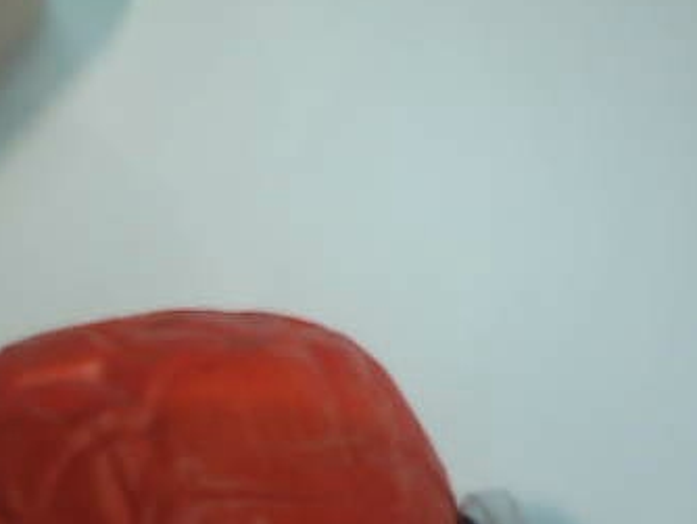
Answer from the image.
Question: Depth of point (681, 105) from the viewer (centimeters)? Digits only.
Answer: 23.7

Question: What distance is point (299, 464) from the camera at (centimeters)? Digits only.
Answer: 8.6

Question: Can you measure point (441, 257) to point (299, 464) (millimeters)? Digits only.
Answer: 137

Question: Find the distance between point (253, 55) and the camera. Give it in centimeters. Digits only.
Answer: 24.2

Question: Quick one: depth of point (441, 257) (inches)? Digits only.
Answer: 8.7

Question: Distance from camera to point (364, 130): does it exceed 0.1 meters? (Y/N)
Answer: Y

